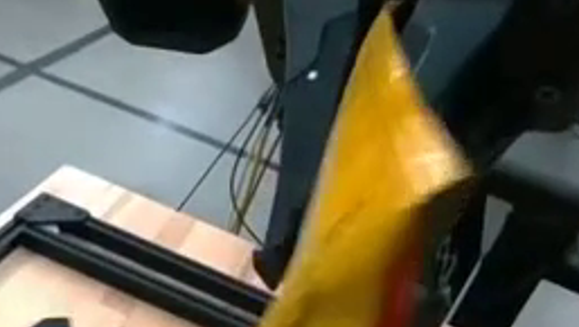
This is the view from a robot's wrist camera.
Judging by eye, the spot at x=88, y=192 is 83.7 cm from the camera.
From where the picture was taken, the spot at x=417, y=16 is about 14.8 cm away.
The spot at x=366, y=258 sits 8.9 cm from the camera.
The spot at x=305, y=314 is at a depth of 9.2 cm.
The depth gap between the spot at x=305, y=195 and the farther spot at x=199, y=201 is 241.5 cm.
